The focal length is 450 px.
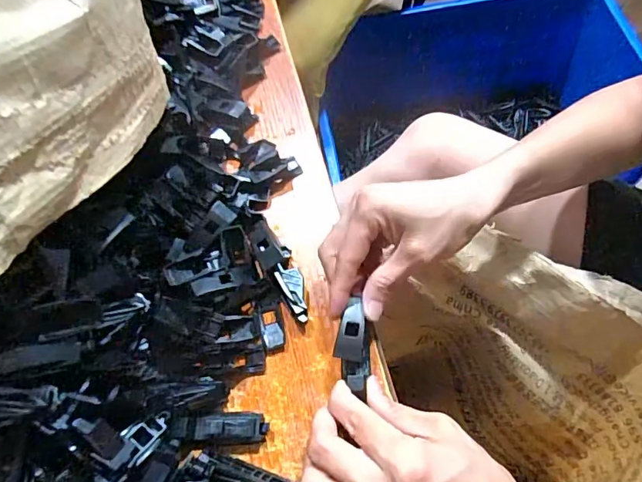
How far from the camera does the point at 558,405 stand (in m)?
0.43

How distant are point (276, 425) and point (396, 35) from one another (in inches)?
32.05

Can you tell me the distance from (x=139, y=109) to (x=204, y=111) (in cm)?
10.8

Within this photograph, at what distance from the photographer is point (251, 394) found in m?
0.30

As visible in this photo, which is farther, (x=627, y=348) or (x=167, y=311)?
(x=627, y=348)

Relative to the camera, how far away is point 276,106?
40.9 cm

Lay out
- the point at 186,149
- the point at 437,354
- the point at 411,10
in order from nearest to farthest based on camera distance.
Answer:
1. the point at 186,149
2. the point at 437,354
3. the point at 411,10

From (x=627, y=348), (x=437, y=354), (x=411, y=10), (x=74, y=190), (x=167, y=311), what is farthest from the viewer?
(x=411, y=10)

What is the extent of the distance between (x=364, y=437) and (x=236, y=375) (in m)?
0.10

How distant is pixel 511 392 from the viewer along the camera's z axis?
427 millimetres

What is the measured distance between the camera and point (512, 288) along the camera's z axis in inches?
14.64

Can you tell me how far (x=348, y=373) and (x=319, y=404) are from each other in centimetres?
3.1

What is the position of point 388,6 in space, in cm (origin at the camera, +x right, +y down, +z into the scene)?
(13.6, -46.5, 90.1)

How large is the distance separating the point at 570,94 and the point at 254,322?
0.99m

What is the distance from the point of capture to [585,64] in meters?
0.95

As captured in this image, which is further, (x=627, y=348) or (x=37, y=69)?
(x=627, y=348)

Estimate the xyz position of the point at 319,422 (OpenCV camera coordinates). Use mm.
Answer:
(0, 104, 260)

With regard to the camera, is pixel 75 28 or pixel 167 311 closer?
pixel 75 28

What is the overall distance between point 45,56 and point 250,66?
22.1 centimetres

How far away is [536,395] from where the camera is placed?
1.378ft

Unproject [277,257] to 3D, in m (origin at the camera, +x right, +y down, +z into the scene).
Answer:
(-0.029, 0.011, 0.319)

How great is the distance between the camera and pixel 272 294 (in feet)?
1.06

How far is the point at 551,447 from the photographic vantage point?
0.45 metres
